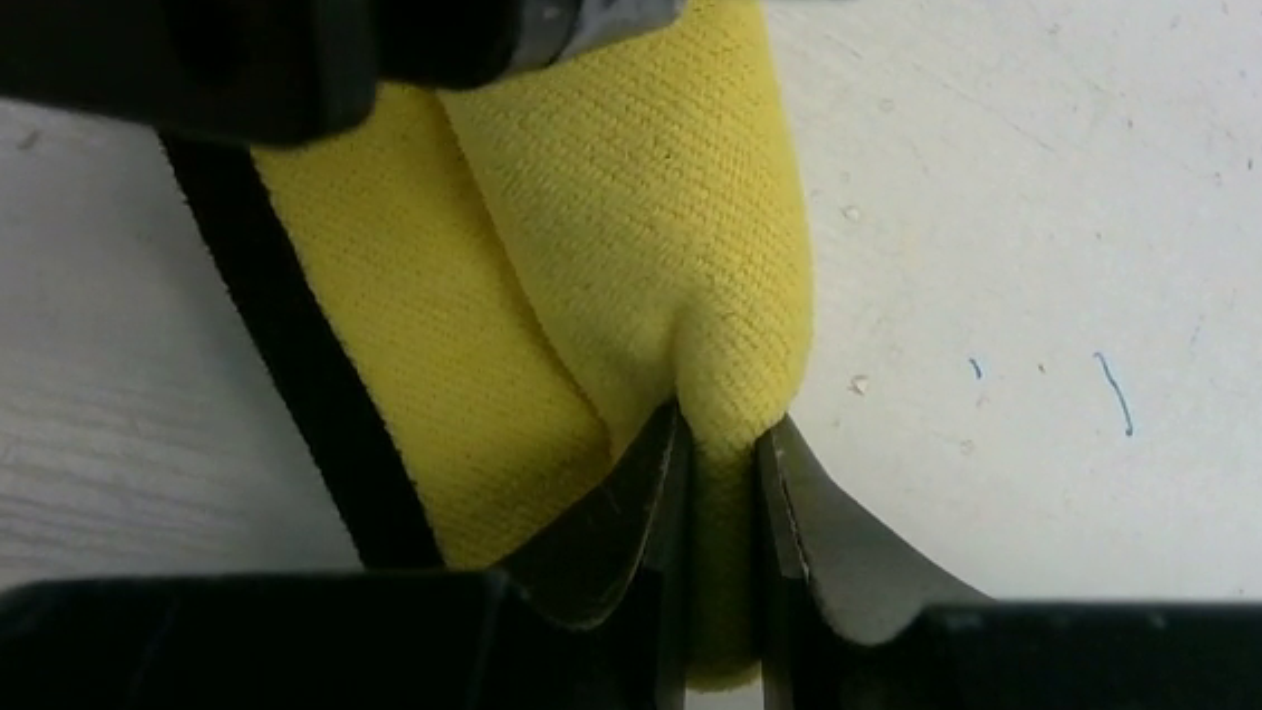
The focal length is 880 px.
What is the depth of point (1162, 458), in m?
0.225
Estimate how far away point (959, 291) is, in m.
0.196
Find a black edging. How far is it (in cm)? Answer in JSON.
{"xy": [316, 378], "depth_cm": 14.0}
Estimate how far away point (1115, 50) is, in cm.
21.5
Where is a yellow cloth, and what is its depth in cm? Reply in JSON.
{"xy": [568, 246], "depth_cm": 12.9}
